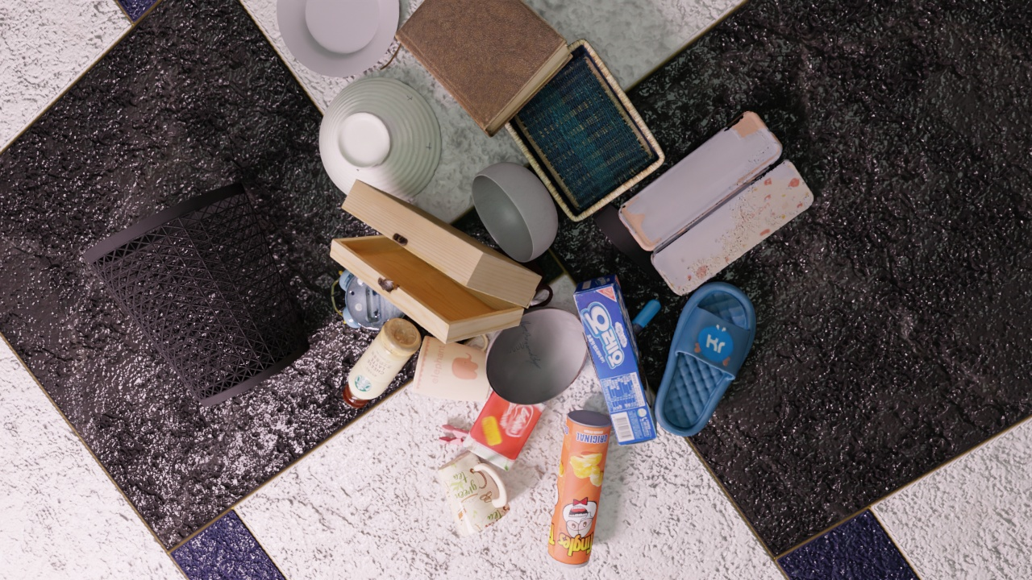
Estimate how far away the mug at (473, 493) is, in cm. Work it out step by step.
Opposite edges: (461, 453), (488, 526)
Actual size: about 11.0 cm
Apparent size = sqrt((488 - 461)^2 + (526 - 453)^2) = 78 px
Focal length: about 740 px
Depth = focal length * actual size / apparent size = 740 * 11.0 / 78 = 104.4 cm
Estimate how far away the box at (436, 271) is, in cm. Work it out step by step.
Opposite edges: (342, 204), (526, 307)
Actual size: about 26.5 cm
Apparent size = sqrt((526 - 342)^2 + (307 - 204)^2) = 211 px
Depth = focal length * actual size / apparent size = 740 * 26.5 / 211 = 92.9 cm
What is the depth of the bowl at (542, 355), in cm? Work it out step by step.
Opposite edges: (486, 357), (587, 357)
Actual size: about 13.7 cm
Apparent size = 587 - 486 = 101 px
Depth = focal length * actual size / apparent size = 740 * 13.7 / 101 = 100.4 cm
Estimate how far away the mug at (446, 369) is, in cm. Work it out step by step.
Opposite edges: (414, 373), (490, 388)
Actual size: about 10.8 cm
Apparent size = sqrt((490 - 414)^2 + (388 - 373)^2) = 77 px
Depth = focal length * actual size / apparent size = 740 * 10.8 / 77 = 103.8 cm
